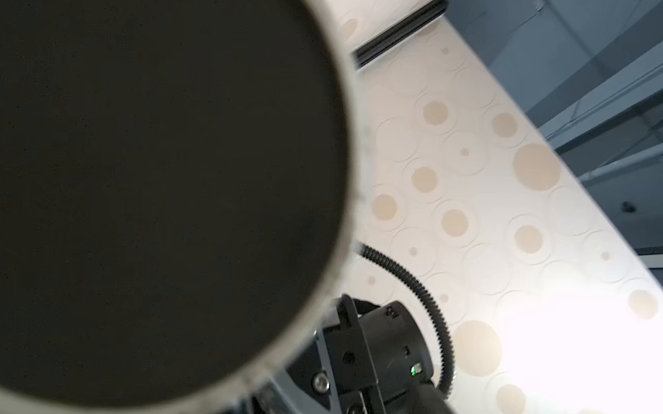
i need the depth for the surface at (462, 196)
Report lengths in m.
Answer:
About 0.802 meters from the camera.
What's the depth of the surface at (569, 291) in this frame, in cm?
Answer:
It's about 75.8 centimeters away.
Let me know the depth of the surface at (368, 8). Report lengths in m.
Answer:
The depth is 0.723 meters.
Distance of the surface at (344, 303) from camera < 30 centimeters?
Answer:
yes
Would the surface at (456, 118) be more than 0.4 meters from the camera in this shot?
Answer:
yes
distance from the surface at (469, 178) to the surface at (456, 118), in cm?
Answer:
They're about 14.0 centimeters apart.
